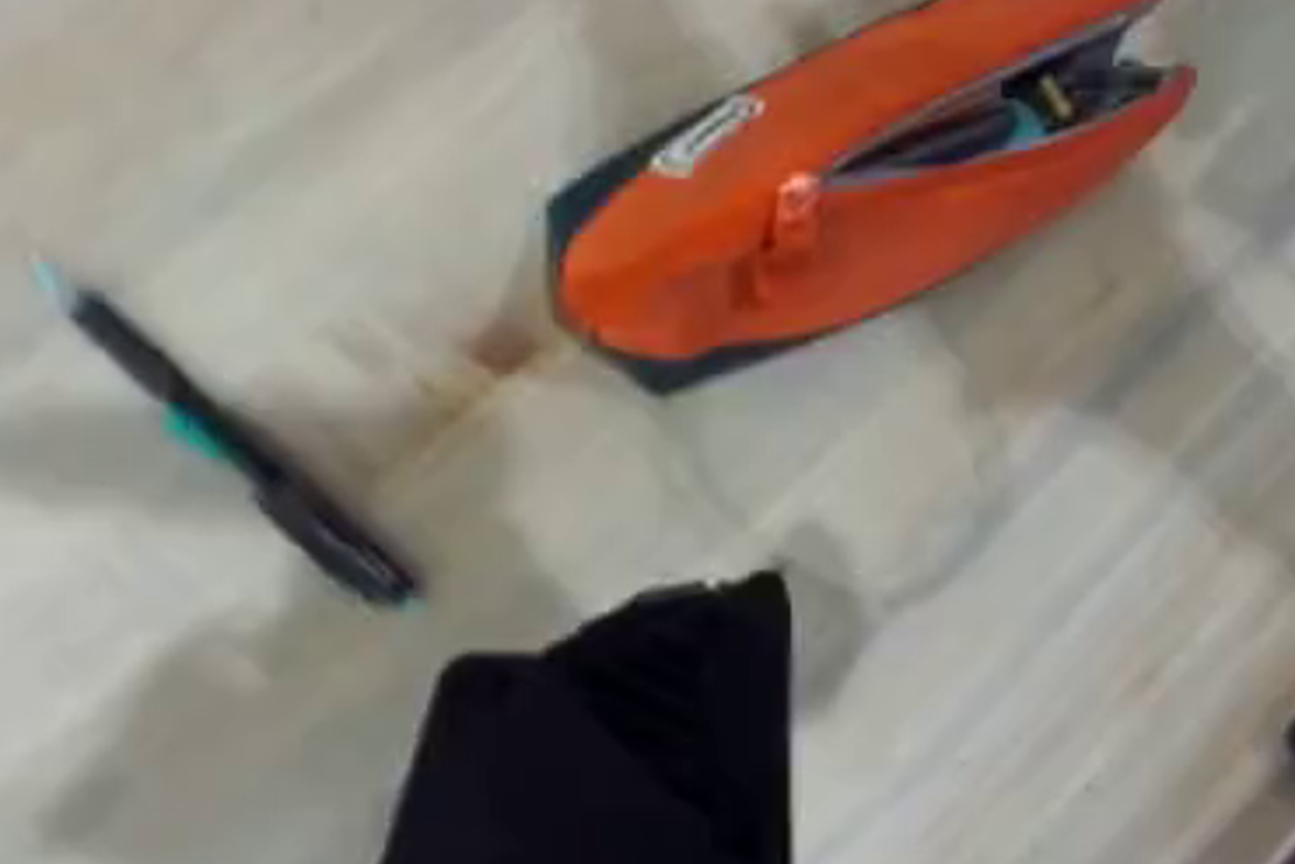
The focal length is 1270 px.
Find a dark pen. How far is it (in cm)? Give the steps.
Pixel: (351, 554)
Edge pixels: (83, 288), (400, 604)
Apparent size = sqrt((400 - 83)**2 + (604 - 288)**2) = 448 px
Real size ~ 13.0 cm
Distance = focal length * real size / apparent size = 1270 * 13.0 / 448 = 36.9 cm
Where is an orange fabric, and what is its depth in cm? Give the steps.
Pixel: (708, 267)
Edge pixels: (817, 54), (933, 285)
Apparent size = sqrt((933 - 817)**2 + (285 - 54)**2) = 258 px
Real size ~ 8.0 cm
Distance = focal length * real size / apparent size = 1270 * 8.0 / 258 = 39.4 cm
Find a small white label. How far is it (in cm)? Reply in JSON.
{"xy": [740, 110], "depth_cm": 39.2}
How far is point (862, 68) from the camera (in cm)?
38.3
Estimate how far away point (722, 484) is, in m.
0.449
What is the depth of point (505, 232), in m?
0.423
